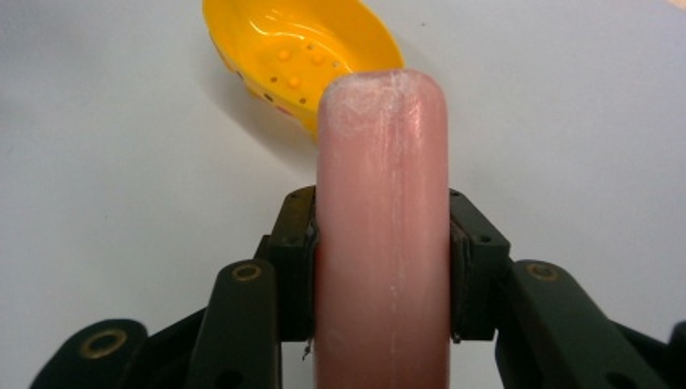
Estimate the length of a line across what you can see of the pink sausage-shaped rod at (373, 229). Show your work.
True size ≈ 2.9 cm
Opposite edges: (319, 229), (448, 229)
Size in the image = 448 - 319 = 129 px
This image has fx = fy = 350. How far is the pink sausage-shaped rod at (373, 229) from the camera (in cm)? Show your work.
Distance from the camera = focal length * true size / size in the image = 350 * 2.9 / 129 = 7.9 cm
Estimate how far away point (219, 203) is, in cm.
21.4
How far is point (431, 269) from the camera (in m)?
0.075
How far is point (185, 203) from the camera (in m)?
0.215
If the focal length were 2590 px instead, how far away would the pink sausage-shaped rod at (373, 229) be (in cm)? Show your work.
Distance from the camera = focal length * true size / size in the image = 2590 * 2.9 / 129 = 58.2 cm
